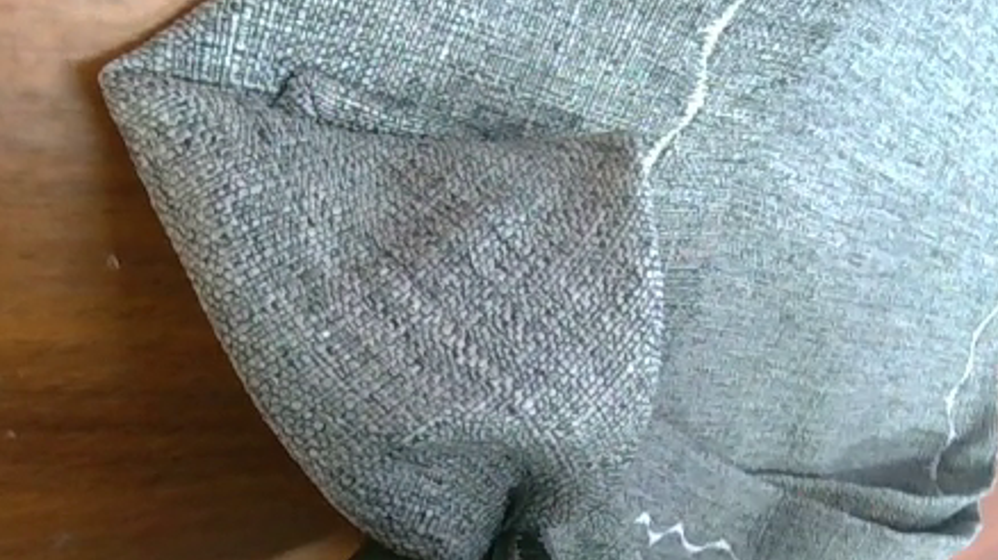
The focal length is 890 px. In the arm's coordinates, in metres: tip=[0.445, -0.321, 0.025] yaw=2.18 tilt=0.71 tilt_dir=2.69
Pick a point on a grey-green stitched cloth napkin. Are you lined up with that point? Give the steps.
Grey-green stitched cloth napkin: at (614, 192)
Going straight down, the gripper lands at: (444, 480)
Error right in the image: about 0.019 m
Error up in the image: about 0.053 m
Image right, in the arm's axes = (cos(yaw), sin(yaw)) = (cos(2.18), sin(2.18)) = (-0.572, 0.820)
Image up, in the arm's axes = (-sin(yaw), cos(yaw)) = (-0.820, -0.572)
Move = error right * image right + error up * image up = 0.019 * (-0.572, 0.820) + 0.053 * (-0.820, -0.572) = (-0.054, -0.015) m
New position = tip + move = (0.445, -0.321) + (-0.054, -0.015) = (0.391, -0.336) m
Distance to move = sqrt((-0.054)^2 + (-0.015)^2) = 0.056 m
Lined up (within 0.02 m)? 0.056 >= 0.02, so no
